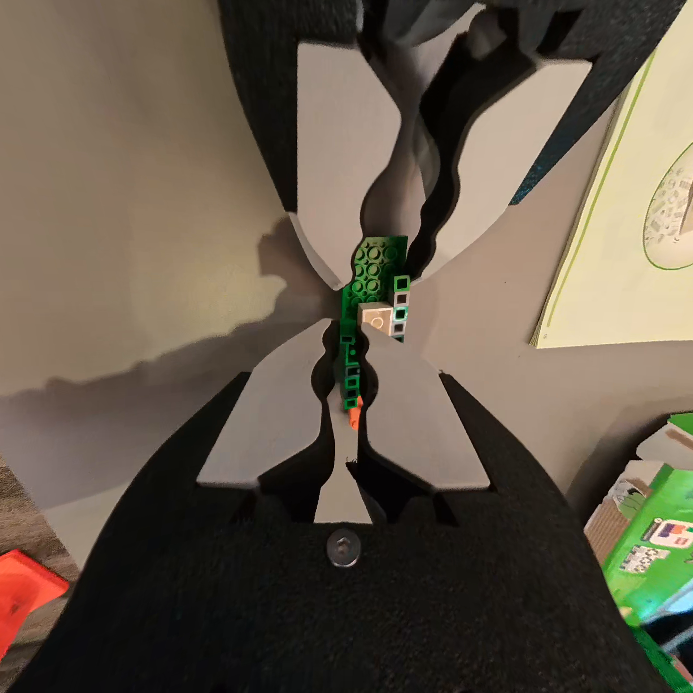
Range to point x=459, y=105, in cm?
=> 8.0 cm
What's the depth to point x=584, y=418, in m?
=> 0.256 m
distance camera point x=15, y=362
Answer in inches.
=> 5.9 in
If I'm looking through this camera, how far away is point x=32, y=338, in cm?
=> 14.6 cm
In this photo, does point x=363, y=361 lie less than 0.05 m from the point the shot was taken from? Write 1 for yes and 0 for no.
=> 0
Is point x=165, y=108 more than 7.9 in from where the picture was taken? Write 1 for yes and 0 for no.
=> 0
